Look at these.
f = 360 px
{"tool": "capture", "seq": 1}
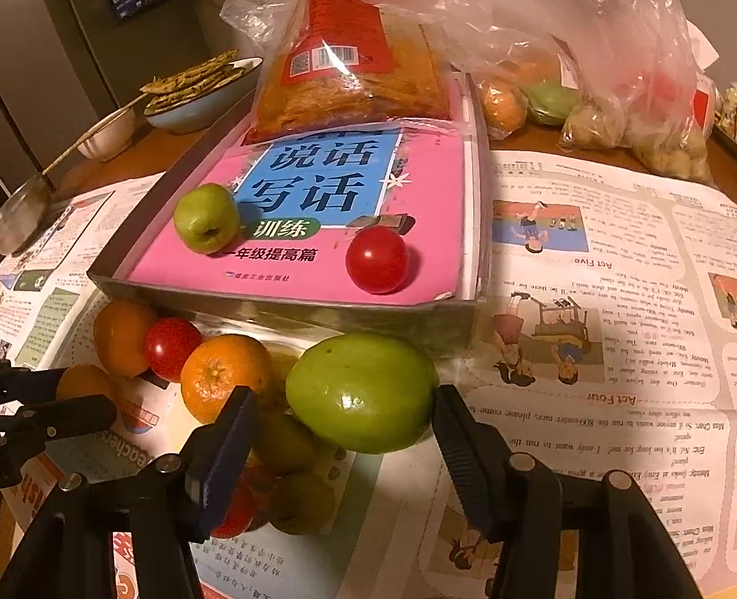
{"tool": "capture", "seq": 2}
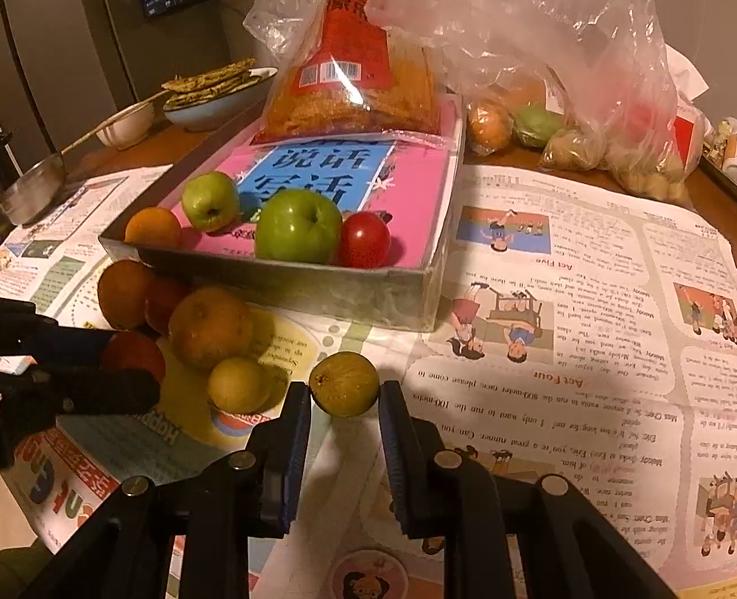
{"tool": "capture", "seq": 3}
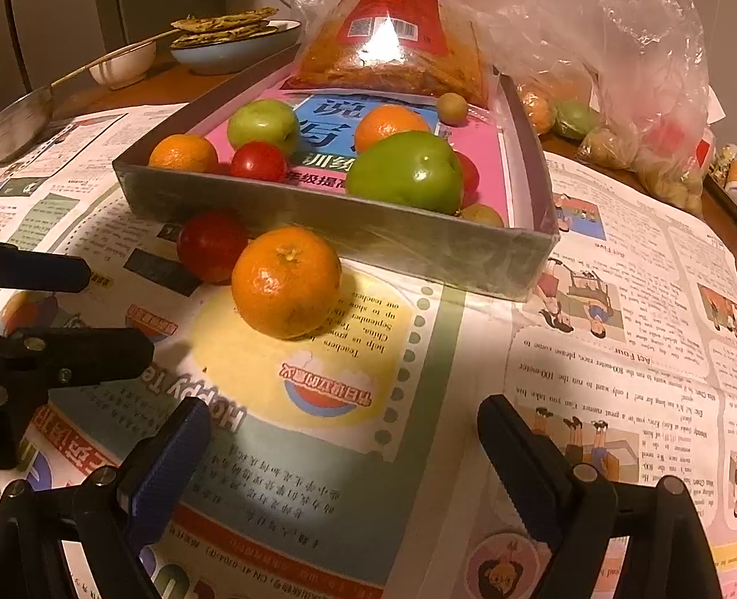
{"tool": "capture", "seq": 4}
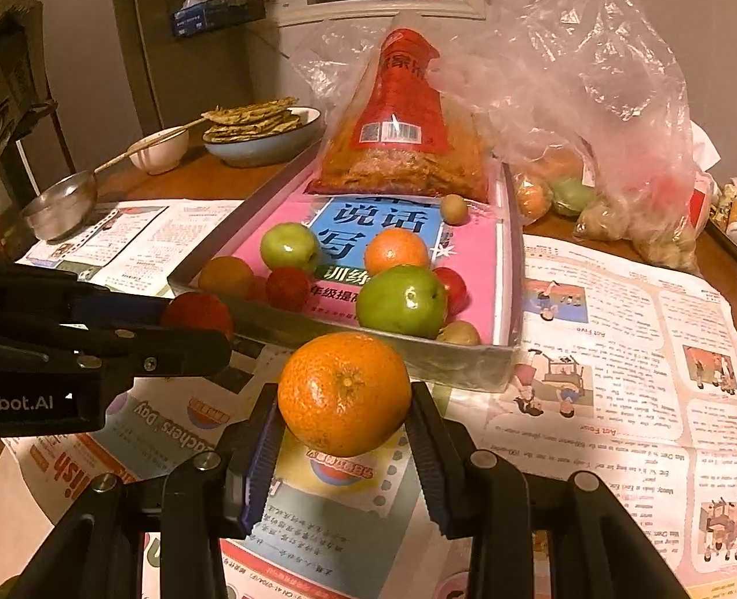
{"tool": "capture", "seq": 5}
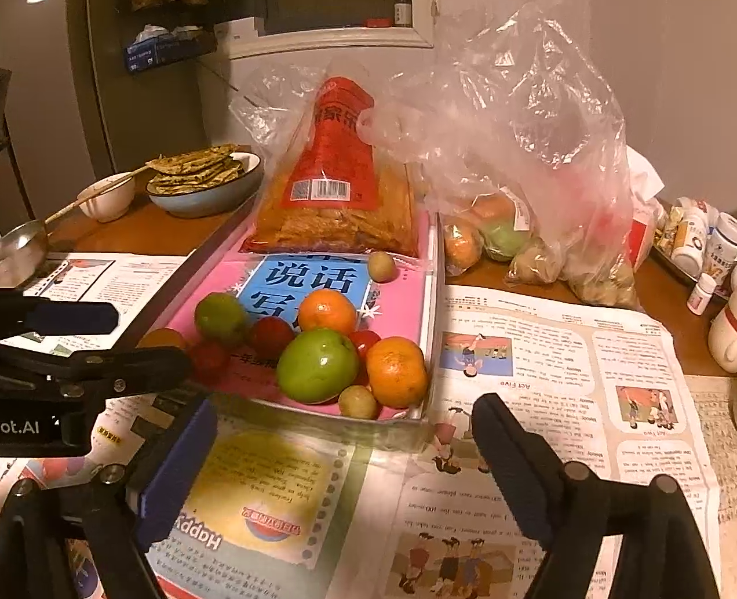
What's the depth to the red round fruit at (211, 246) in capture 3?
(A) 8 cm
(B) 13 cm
B
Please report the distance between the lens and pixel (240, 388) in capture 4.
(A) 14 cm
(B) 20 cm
B
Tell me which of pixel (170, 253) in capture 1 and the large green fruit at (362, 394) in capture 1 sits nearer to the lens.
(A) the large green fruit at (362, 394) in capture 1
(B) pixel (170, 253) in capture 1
A
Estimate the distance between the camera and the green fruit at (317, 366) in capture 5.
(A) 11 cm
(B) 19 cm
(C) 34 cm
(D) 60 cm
B
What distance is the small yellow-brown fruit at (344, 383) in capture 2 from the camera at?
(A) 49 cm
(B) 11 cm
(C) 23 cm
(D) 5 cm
B
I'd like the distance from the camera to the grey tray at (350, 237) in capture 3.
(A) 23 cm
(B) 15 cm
B
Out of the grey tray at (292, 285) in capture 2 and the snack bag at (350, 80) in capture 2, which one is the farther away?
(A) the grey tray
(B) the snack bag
B
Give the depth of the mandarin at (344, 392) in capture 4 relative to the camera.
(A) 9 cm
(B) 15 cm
A
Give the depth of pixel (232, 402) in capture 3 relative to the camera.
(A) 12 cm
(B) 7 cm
A
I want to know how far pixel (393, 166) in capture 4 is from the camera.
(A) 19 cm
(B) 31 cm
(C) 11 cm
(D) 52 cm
B
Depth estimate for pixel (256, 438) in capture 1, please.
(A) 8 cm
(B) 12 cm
B
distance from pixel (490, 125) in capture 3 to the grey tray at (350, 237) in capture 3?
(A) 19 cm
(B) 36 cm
A
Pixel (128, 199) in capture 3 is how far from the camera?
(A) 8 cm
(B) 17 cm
B
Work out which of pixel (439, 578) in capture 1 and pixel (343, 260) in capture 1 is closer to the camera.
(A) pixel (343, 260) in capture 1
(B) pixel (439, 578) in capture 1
B
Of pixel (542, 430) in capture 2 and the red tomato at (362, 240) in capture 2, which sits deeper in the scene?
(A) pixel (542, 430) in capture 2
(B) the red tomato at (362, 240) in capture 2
B
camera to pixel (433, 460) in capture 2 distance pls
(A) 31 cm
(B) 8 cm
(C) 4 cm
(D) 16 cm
B
